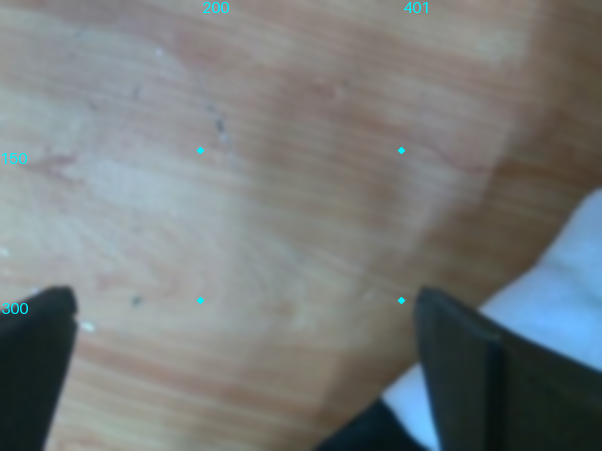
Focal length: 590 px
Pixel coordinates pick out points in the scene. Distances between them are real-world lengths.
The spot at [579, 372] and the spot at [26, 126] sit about 21 cm from each other.
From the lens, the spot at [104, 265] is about 24 cm away.
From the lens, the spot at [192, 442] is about 27 cm away.
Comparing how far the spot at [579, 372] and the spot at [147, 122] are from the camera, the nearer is the spot at [579, 372].
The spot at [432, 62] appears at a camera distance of 22 cm.
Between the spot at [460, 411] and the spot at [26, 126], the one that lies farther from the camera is the spot at [26, 126].
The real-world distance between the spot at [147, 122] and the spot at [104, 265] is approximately 6 cm.
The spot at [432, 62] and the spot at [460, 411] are 14 cm apart.
